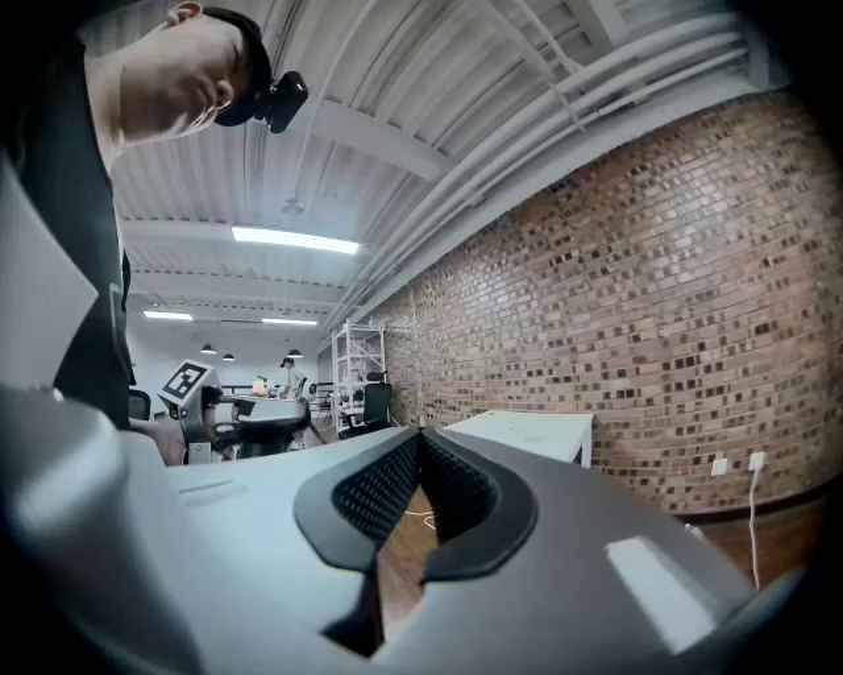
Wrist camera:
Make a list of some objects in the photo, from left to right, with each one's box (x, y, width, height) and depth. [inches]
1. white ceiling light: [232, 227, 128, 27], 48.9 in
2. white metal shelf rack: [332, 320, 54, 112], 117.5 in
3. black office chair: [339, 372, 54, 68], 97.8 in

